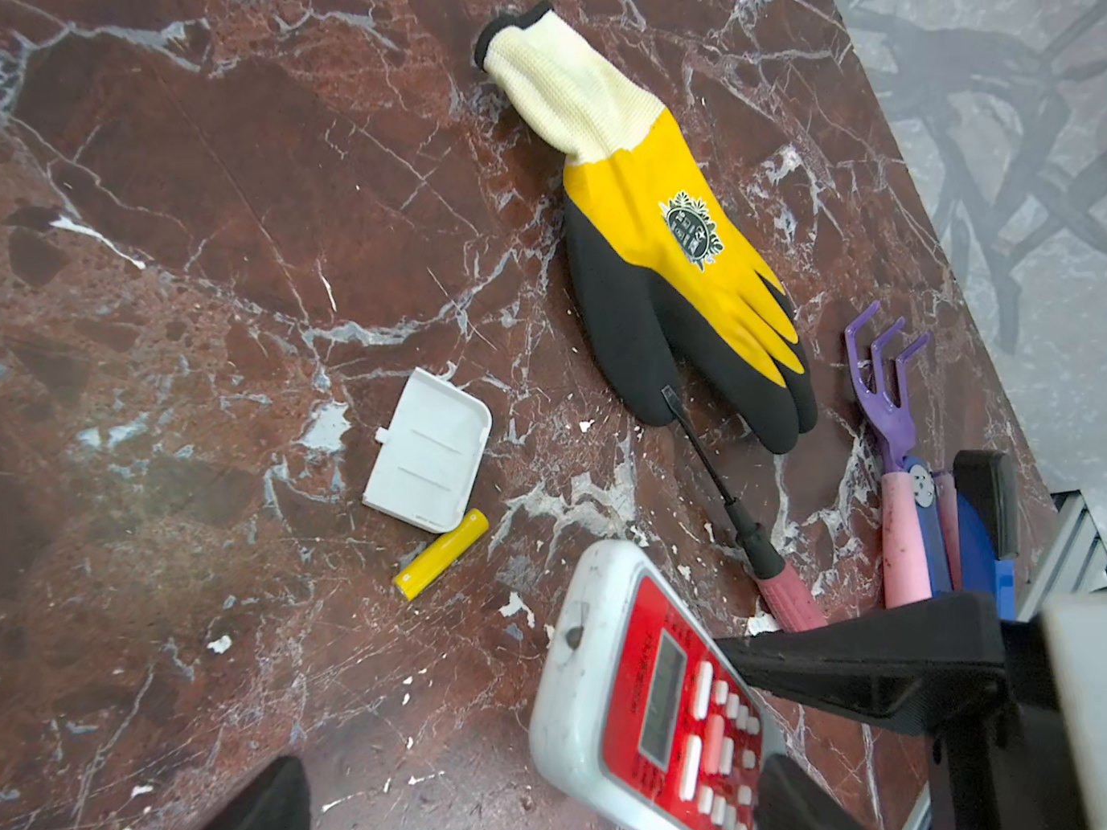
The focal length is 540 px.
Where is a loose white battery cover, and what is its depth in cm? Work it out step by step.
Location: (428, 451)
Endpoints: (402, 519), (455, 386)
Size in the image = sqrt((455 - 402)^2 + (519 - 386)^2) = 143 px
Physical size: about 5.6 cm
Distance from the camera = focal length * physical size / size in the image = 540 * 5.6 / 143 = 21.1 cm
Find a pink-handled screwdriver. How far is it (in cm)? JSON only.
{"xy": [741, 517], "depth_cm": 28.4}
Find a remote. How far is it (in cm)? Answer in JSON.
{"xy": [649, 709], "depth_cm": 12.6}
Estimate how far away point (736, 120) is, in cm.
37.5
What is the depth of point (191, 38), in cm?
20.8
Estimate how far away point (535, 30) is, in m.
0.26
